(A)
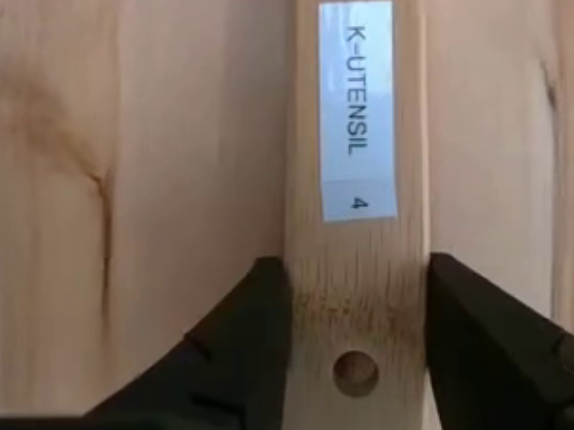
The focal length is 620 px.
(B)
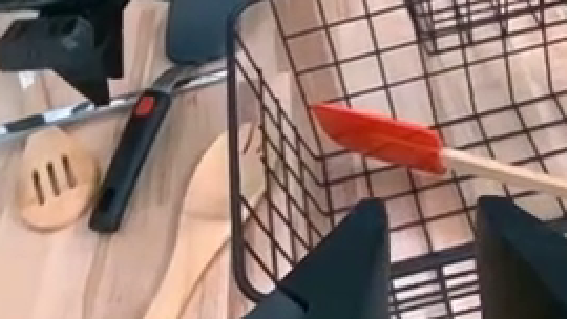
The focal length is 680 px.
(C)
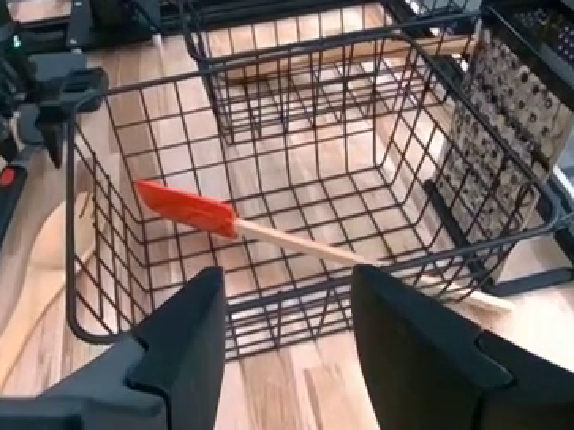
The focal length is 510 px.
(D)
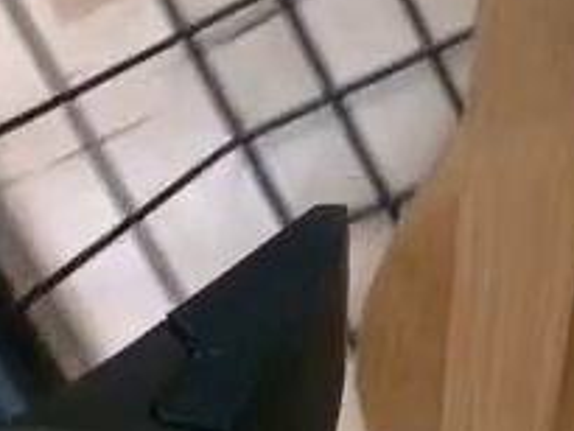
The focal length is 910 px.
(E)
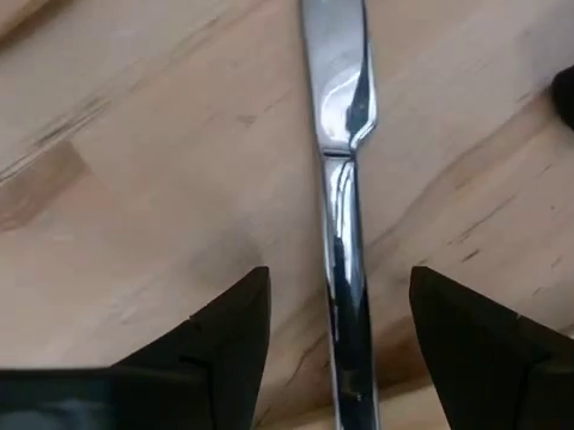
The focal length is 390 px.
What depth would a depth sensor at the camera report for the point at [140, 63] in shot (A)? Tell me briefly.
Roughly 10.9 cm.

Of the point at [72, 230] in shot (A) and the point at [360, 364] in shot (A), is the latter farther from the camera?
no

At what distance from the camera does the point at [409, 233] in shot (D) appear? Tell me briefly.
Approximately 18.1 cm.

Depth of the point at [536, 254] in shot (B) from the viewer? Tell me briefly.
Approximately 8.0 cm.

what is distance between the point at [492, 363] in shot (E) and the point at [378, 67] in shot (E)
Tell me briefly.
Estimated: 8.3 cm.

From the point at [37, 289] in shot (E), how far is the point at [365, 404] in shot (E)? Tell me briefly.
Somewhere around 8.7 cm.

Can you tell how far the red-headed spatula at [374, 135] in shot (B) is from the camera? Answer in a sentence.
That's 41.6 cm.

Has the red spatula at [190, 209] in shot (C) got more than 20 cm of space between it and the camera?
yes

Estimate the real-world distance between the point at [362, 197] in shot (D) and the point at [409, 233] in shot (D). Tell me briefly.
Approximately 3.8 cm.

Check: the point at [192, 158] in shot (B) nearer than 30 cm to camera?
no

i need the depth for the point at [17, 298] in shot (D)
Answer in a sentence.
That's 25.3 cm.

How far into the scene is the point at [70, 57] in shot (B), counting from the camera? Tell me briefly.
About 44.8 cm.

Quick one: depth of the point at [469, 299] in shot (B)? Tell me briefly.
Estimated at 38.2 cm.

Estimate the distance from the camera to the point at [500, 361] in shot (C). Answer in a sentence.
Its depth is about 6.8 cm.

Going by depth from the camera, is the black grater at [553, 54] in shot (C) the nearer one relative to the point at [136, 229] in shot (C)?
yes

